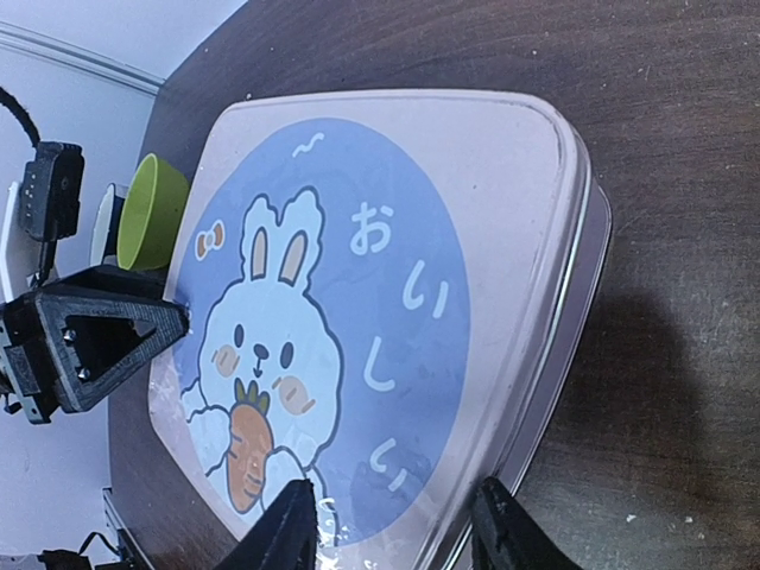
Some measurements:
If the image is split into two equal columns numbered 0 and 1 from the right, which holds the green bowl at pixel (157, 198), column 1 or column 0? -> Column 1
Nudging the green bowl at pixel (157, 198) so it sits nearer the image's vertical centre line means moving it which way, left or right? -> Right
